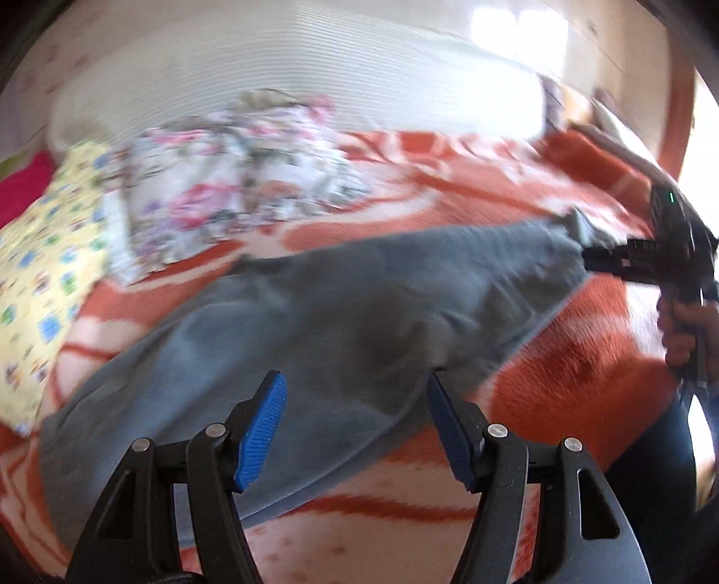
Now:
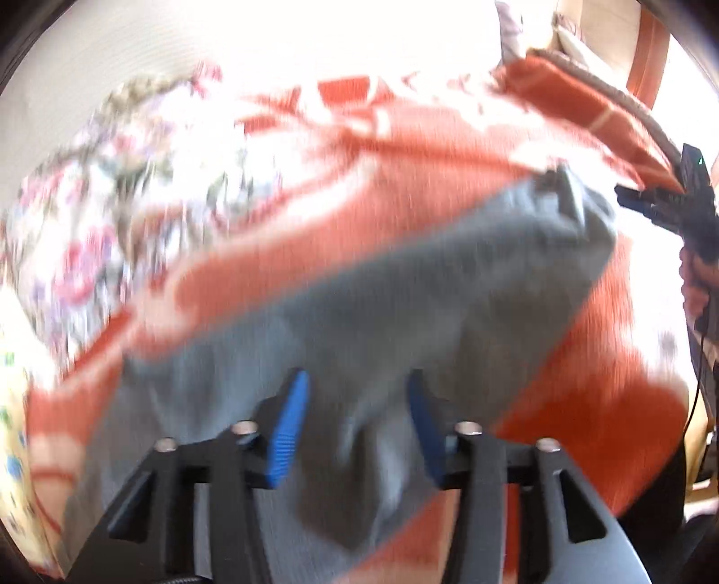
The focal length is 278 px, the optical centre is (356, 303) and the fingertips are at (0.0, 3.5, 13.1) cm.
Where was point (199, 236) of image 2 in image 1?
[307, 208]
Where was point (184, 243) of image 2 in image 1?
[294, 211]
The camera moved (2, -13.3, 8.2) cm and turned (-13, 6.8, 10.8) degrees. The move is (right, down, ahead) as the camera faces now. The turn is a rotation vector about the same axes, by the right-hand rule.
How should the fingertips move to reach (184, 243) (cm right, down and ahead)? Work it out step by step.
Match in image 1: (294, 211)
Lens distortion: significant, but it mostly cancels in the depth
Corrected for the turn = (294, 211) rotated by (13, -6.8, -10.8) degrees = (224, 148)
Disparity in y = 148 - 243 = -95 px
Pixels from centre = 148 - 303 = -155 px
Depth = (focal length * move down - pixels from centre * move ahead) / disparity = (278 * (-13.3) - (-155) * 8.2) / (-95) = (-3697.4 - (-1271)) / (-95) = -2426.4 / (-95) = 25.5 cm
Right of the camera: about -18.7 cm
Down from the camera: about -6.6 cm
From the fingertips = (right, down, depth) - fingertips = (-18.7, -6.6, 25.5) - (0.0, 3.5, 13.1) = (-18.7, -10.1, 12.4) cm
Is that point where the fingertips would close? no
